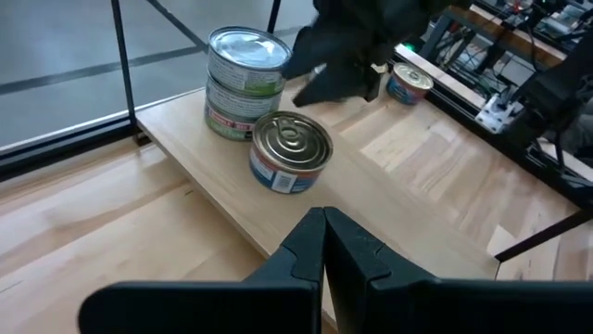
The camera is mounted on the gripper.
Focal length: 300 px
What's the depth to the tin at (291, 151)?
About 11.8 inches from the camera.
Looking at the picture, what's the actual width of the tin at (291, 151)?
roughly 3.0 inches
